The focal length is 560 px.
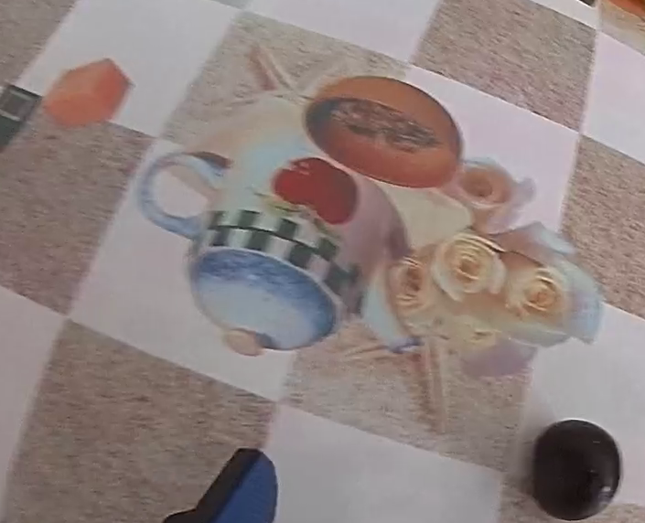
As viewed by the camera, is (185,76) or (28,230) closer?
(28,230)

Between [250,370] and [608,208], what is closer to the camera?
[250,370]

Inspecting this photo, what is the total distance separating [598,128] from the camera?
0.611ft

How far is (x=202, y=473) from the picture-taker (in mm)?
137

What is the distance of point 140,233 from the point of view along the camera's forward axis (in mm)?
160

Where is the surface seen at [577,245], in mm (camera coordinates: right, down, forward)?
(82, -6, 169)

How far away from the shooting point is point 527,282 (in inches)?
6.42

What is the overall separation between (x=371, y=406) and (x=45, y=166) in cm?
12.6

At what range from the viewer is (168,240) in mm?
159

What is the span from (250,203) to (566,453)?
112 millimetres

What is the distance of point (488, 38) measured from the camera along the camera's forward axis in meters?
0.20

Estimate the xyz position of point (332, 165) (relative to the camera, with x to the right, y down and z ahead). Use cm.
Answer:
(0.3, -3.0, 17.3)

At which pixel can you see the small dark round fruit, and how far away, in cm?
[575,468], 12.3 cm

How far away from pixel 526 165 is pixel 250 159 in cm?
9.1

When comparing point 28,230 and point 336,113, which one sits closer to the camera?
point 28,230

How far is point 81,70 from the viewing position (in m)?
0.18

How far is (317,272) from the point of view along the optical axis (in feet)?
0.52

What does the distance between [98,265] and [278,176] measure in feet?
0.20
